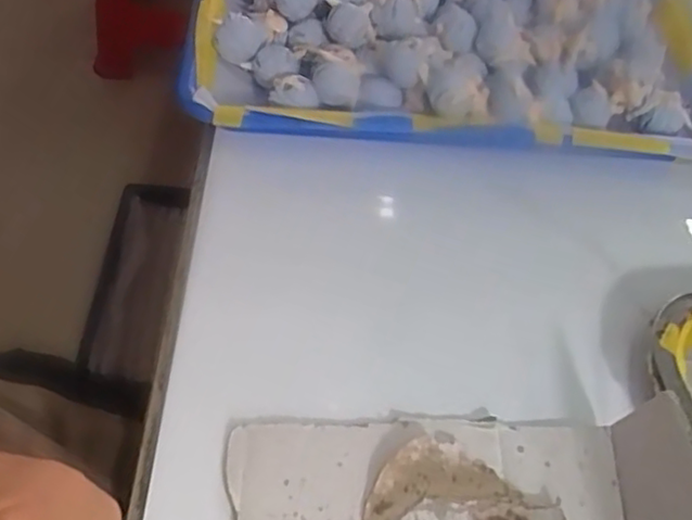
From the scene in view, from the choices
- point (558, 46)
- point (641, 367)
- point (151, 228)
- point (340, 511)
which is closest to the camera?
point (340, 511)

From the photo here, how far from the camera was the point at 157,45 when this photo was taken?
1.585 m

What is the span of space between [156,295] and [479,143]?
0.926 meters

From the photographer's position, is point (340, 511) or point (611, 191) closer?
point (340, 511)

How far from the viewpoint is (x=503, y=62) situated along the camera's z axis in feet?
1.364

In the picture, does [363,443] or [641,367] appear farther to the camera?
[641,367]

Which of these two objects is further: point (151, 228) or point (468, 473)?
point (151, 228)

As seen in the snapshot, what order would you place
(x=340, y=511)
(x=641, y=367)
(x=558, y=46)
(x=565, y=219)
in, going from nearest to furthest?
(x=340, y=511), (x=641, y=367), (x=565, y=219), (x=558, y=46)

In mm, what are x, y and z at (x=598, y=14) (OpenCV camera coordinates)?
(164, -159, 454)

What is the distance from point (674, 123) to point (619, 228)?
91mm

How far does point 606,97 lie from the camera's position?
417 mm

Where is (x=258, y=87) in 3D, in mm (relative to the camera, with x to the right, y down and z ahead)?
(-52, -102, 410)

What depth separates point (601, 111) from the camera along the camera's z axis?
1.375 feet

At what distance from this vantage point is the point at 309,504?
0.289 meters

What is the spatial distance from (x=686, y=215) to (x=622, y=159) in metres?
0.045

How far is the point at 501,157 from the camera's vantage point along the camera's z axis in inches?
15.82

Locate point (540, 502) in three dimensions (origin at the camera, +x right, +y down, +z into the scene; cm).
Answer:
(7.9, 9.8, 29.8)

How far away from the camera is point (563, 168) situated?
396mm

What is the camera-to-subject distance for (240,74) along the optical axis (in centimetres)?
41.2

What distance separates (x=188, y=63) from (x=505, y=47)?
0.607 ft

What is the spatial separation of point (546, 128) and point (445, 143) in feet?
0.182

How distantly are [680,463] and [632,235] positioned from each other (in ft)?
0.463

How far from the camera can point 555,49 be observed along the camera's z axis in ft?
1.437
